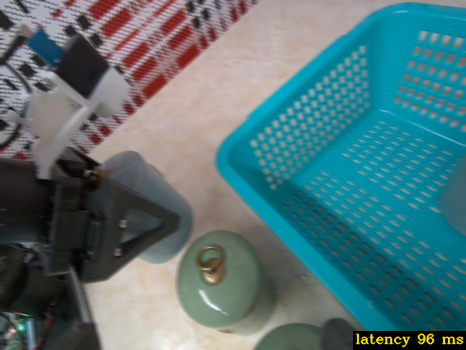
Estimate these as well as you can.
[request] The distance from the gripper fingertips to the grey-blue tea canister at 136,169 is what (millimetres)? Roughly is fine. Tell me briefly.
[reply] Estimated at 152 millimeters.
